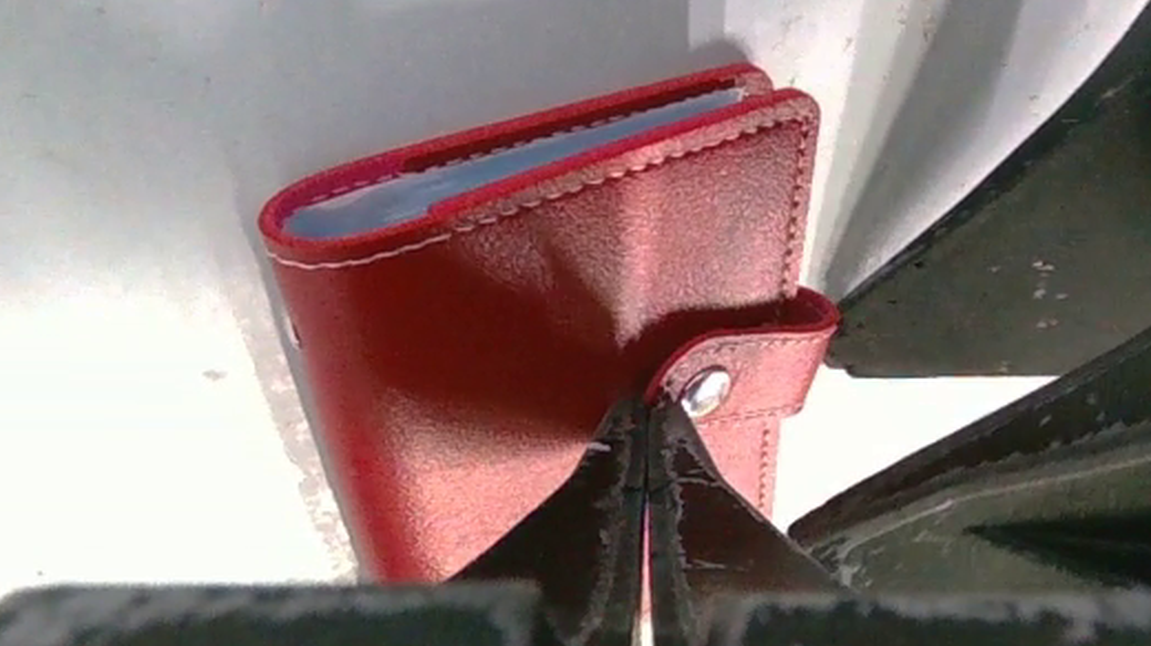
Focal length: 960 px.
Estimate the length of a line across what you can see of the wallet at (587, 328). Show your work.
Physical size ~ 7.6 cm
Edge pixels: (303, 398), (796, 278)
Apparent size = sqrt((796 - 303)**2 + (398 - 278)**2) = 507 px
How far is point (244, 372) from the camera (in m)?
0.127
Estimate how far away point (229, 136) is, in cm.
10.9
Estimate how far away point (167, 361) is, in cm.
12.0
